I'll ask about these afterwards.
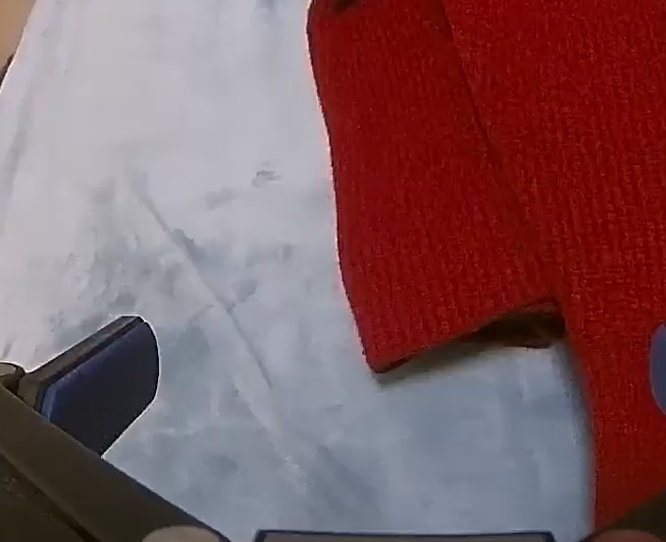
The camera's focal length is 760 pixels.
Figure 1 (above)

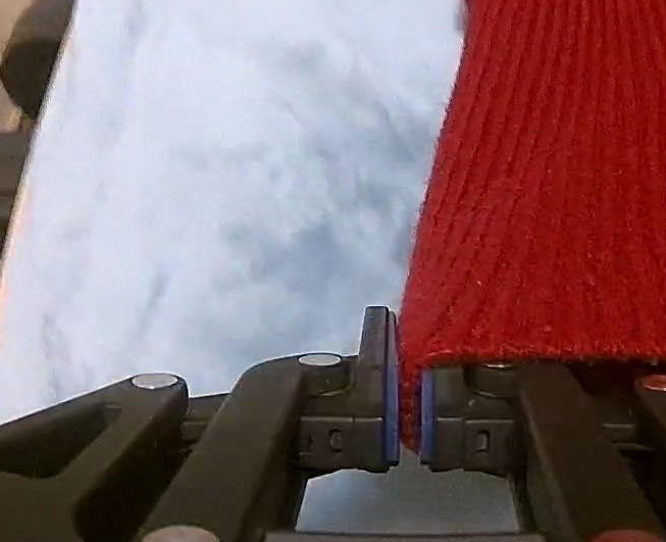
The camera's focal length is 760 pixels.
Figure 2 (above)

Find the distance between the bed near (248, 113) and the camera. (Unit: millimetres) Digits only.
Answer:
354
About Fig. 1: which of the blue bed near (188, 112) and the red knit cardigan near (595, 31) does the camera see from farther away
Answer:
blue bed
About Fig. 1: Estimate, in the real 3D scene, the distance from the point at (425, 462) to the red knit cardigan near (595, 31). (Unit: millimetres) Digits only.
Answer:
276
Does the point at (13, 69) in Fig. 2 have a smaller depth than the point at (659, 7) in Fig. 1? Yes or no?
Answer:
No.
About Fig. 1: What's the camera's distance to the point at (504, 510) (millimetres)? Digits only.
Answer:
375
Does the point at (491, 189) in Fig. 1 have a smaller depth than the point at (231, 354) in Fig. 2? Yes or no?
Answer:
No.
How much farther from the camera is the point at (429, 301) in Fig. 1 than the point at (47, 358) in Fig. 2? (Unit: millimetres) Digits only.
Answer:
78
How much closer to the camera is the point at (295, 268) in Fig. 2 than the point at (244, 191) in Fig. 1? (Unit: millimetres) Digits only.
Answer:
188
